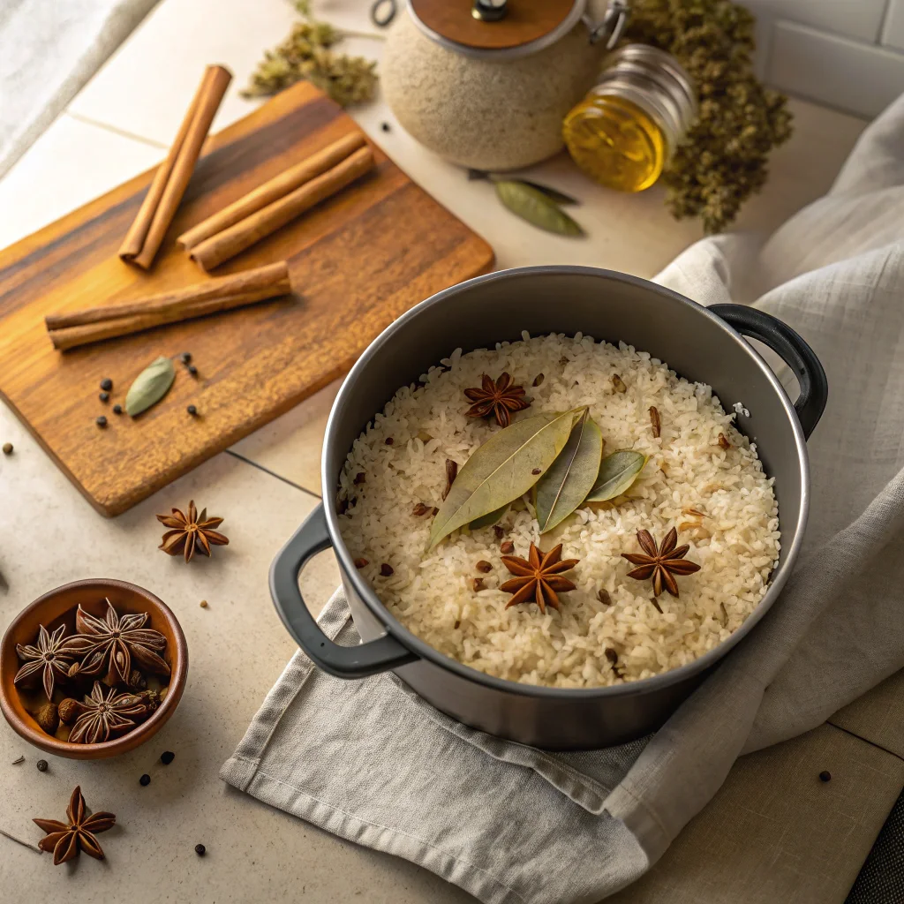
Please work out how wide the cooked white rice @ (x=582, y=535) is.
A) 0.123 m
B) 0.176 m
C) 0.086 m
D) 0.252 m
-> B
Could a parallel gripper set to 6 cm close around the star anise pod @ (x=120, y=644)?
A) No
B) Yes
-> B
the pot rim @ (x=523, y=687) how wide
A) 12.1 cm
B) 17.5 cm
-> B
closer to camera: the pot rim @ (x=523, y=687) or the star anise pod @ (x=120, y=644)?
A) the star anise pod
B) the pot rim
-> B
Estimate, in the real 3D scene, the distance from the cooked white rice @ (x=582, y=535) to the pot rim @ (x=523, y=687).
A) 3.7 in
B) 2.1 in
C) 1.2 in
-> A
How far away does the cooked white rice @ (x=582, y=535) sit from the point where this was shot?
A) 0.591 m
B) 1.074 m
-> A
